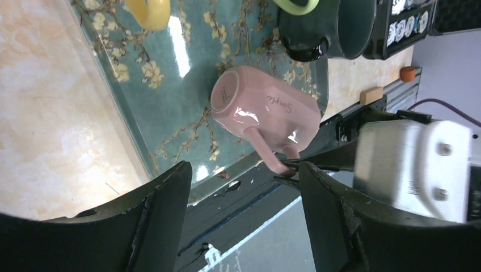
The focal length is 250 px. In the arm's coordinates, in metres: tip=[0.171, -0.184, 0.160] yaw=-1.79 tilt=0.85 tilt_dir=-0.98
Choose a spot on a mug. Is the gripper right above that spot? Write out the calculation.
Mug: pixel (266, 111)
Where the gripper would land: (159, 123)
Error right in the picture ≈ 0.082 m
Error up in the picture ≈ 0.014 m
Picture right, in the arm's axes = (cos(yaw), sin(yaw)) = (cos(-1.79), sin(-1.79)) = (-0.217, -0.976)
Picture up, in the arm's axes = (-sin(yaw), cos(yaw)) = (0.976, -0.217)
Move = error right × picture right + error up × picture up = 0.082 × (-0.217, -0.976) + 0.014 × (0.976, -0.217) = (-0.004, -0.083) m
Target = tip + move = (0.171, -0.184) + (-0.004, -0.083) = (0.167, -0.267) m
Distance to move = √((-0.004)² + (-0.083)²) = 0.083 m
Lined up (within 0.02 m)? 0.083 ≥ 0.02, so no
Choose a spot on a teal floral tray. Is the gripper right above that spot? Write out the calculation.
Teal floral tray: pixel (163, 65)
Where the gripper would land: (159, 123)
Error right in the picture ≈ 0.008 m
Error up in the picture ≈ 0.059 m
Picture right, in the arm's axes = (cos(yaw), sin(yaw)) = (cos(-1.79), sin(-1.79)) = (-0.217, -0.976)
Picture up, in the arm's axes = (-sin(yaw), cos(yaw)) = (0.976, -0.217)
Move = error right × picture right + error up × picture up = 0.008 × (-0.217, -0.976) + 0.059 × (0.976, -0.217) = (0.056, -0.021) m
Target = tip + move = (0.171, -0.184) + (0.056, -0.021) = (0.227, -0.205) m
Distance to move = √(0.056² + (-0.021)²) = 0.060 m
Lined up (within 0.02 m)? 0.060 ≥ 0.02, so no
